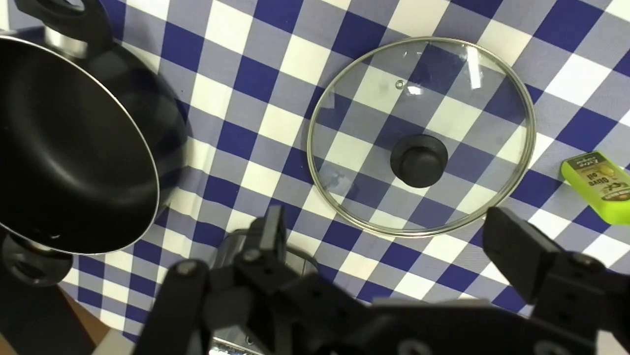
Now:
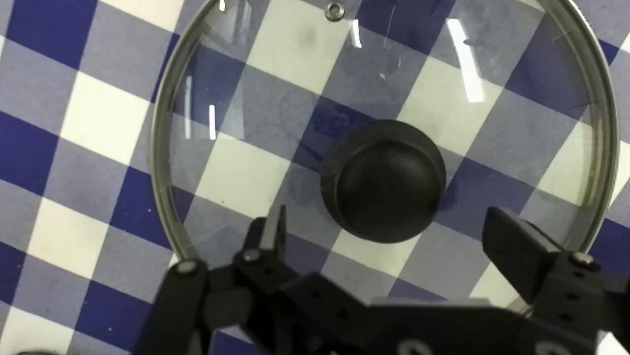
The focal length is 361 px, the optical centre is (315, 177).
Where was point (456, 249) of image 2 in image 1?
[453, 184]
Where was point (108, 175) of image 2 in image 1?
[282, 150]
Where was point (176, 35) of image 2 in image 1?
[319, 87]
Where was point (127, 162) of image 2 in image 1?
[291, 145]
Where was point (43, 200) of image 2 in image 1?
[249, 162]
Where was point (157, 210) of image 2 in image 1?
[305, 167]
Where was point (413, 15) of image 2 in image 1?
[438, 76]
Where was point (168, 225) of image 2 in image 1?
[313, 173]
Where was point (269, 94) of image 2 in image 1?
[363, 114]
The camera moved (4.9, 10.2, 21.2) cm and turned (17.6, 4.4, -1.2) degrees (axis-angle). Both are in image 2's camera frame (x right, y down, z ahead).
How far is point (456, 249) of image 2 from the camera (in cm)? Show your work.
In image 1: (453, 184)
Lens distortion: small
Corrected for the turn = (453, 184) rotated by (-17.6, -4.4, 1.2) degrees = (427, 300)
Shift in y = 300 - 249 = 51 px
Pixels from centre = 300 - 177 = 123 px
Depth = (focal length × move down - pixels from centre × move ahead) / shift = (361 × 10.2 - 123 × 21.2) / 51 = (3682.2 - 2607.6) / 51 = 1074.6 / 51 = 21.1 cm
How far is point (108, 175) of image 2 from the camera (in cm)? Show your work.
In image 1: (282, 150)
Lens distortion: small
Corrected for the turn = (282, 150) rotated by (-17.6, -4.4, 1.2) degrees = (252, 262)
Shift in x = 252 - 108 = 144 px
Pixels from centre = 252 - 315 = -63 px
Depth = (focal length × move right - pixels from centre × move ahead) / shift = (361 × 4.9 - (-63) × 21.2) / 144 = (1768.9 - (-1335.6)) / 144 = 3104.5 / 144 = 21.6 cm
